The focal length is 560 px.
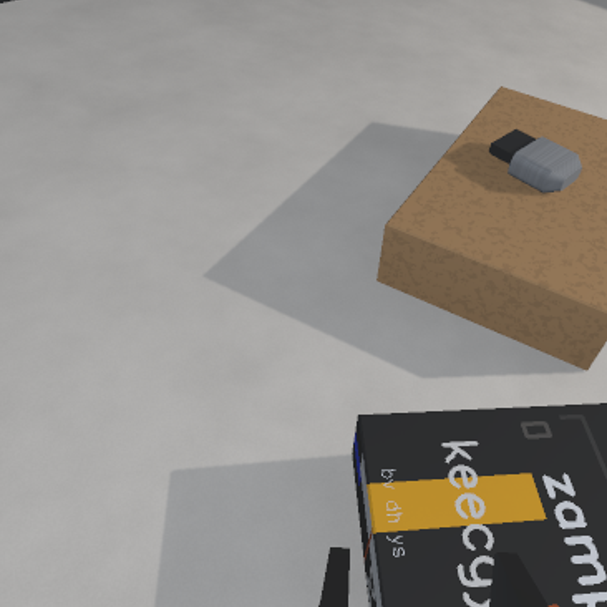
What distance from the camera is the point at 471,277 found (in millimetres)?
232

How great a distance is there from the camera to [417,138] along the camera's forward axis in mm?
357

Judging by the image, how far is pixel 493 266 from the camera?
223mm

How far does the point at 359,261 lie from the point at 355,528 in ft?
0.439

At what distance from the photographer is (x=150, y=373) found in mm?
227

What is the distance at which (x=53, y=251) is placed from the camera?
10.86 inches

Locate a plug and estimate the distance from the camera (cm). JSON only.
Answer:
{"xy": [538, 161], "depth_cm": 25.4}

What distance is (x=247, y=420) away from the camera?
0.212 meters

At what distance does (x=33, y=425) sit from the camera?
0.692ft

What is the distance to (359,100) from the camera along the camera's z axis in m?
0.388

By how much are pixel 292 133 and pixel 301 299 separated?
0.469 ft

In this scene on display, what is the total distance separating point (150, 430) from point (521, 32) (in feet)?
1.534

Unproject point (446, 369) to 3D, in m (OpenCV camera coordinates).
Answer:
(0.060, 0.028, 0.229)

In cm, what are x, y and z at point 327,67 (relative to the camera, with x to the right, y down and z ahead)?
(1.9, -17.3, 42.1)

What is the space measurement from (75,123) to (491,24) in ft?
1.187
